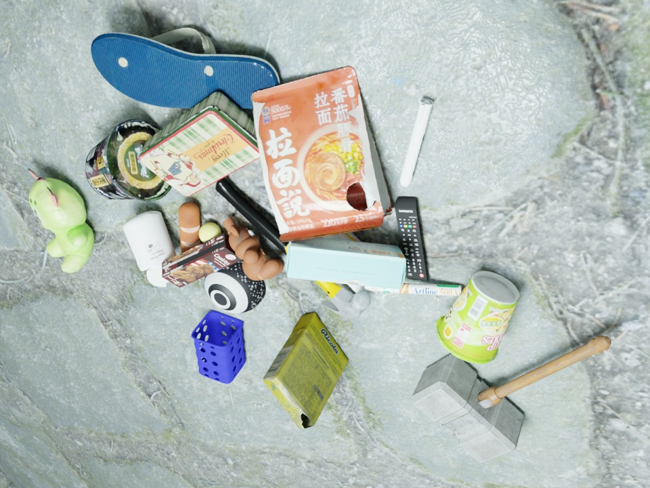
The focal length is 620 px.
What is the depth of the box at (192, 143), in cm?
98.3
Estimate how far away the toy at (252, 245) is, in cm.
108.2
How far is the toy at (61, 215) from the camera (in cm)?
127.5
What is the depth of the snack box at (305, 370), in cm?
109.4
